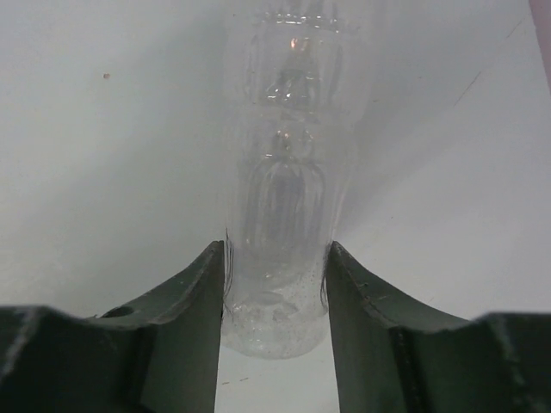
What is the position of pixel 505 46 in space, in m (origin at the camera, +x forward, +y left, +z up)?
(0.210, -0.143, 0.102)

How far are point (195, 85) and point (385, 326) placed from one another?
0.458ft

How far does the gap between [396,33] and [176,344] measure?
0.627ft

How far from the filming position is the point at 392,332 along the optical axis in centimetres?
5.9

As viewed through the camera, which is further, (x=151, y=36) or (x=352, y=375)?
(x=151, y=36)

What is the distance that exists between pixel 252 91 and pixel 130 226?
88 mm

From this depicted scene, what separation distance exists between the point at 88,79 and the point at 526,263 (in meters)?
0.309

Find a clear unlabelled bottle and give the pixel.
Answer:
(280,198)

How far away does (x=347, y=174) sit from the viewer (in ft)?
0.624

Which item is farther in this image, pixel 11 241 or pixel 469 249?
pixel 469 249

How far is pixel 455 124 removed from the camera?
20.9 centimetres

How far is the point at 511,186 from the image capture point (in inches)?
9.20

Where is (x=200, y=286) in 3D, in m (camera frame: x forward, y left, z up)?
(0.093, 0.022, -0.021)

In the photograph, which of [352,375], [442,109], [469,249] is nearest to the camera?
[352,375]

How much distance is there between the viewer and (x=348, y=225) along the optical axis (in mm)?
199

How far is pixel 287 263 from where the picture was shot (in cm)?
17.0

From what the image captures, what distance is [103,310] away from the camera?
0.166 meters

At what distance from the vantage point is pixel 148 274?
6.68 inches
